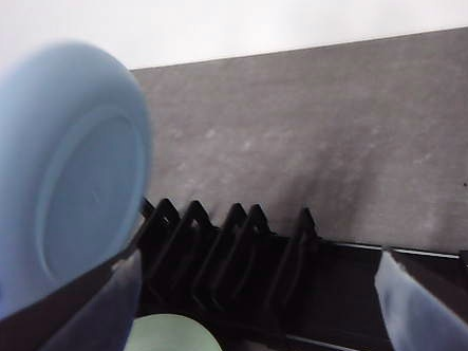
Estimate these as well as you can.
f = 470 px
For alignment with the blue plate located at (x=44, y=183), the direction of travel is left.
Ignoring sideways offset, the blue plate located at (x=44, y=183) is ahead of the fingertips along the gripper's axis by 15.1 centimetres.
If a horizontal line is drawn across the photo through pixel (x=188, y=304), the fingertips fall above it.
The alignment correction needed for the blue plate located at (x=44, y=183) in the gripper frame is 13.0 centimetres left and 4.2 centimetres down.
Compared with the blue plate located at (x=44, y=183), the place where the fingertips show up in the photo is lower.
